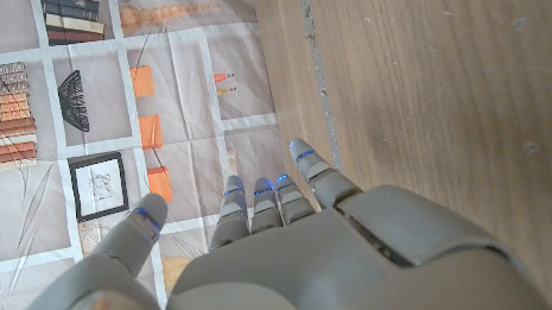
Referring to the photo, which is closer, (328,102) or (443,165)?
(443,165)

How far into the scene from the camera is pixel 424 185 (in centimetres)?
17.8

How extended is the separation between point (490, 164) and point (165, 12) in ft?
1.857

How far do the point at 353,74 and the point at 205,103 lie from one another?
35.3 cm

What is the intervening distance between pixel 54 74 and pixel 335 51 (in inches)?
20.63

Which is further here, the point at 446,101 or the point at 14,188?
the point at 14,188

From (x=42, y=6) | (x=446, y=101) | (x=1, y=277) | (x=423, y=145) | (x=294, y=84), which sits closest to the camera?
(x=446, y=101)

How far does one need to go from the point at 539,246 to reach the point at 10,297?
0.686 m

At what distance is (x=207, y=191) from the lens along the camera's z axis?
0.509 m

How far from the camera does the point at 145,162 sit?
19.26 inches

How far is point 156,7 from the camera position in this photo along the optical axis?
517 mm

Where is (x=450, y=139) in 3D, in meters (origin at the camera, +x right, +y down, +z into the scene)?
(0.093, -0.007, 0.153)

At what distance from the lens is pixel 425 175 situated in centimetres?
17.5

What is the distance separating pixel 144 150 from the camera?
0.491 metres

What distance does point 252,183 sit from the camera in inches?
20.85

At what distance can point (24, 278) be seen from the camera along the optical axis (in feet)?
1.413

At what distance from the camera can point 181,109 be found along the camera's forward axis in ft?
1.677

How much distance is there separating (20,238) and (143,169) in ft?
0.792

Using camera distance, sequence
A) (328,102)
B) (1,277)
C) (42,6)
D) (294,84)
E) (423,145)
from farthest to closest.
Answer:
(42,6), (1,277), (294,84), (328,102), (423,145)

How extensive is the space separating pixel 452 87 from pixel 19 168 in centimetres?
63.9

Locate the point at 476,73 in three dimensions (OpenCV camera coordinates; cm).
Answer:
(9.1, -3.4, 13.2)

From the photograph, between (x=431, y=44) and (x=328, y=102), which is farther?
(x=328, y=102)

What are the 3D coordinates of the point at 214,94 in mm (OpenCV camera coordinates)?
(-125, -110, 526)
